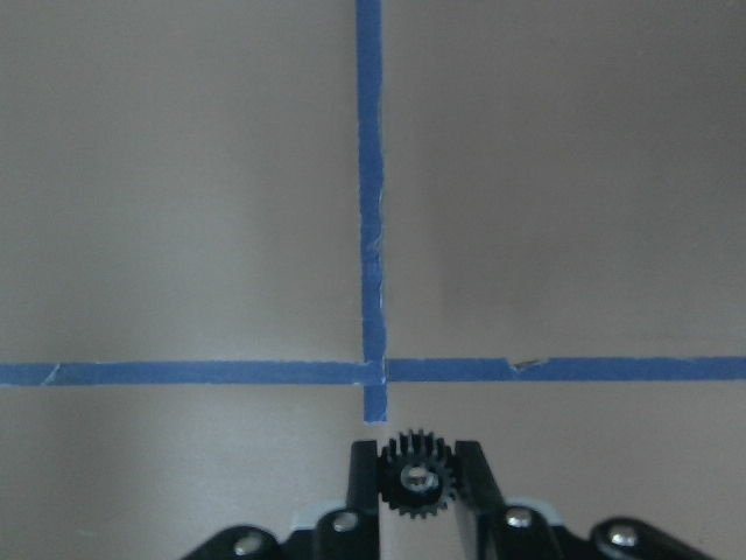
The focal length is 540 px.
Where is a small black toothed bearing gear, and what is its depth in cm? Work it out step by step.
Pixel: (415, 463)
Opposite edges: (417, 432), (417, 515)
Apparent size = 515 - 432 = 83 px
Real size ~ 2.2 cm
Distance = focal length * real size / apparent size = 540 * 2.2 / 83 = 14.3 cm
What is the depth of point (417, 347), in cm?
22.4
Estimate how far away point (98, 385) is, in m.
0.23
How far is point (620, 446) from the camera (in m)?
0.22
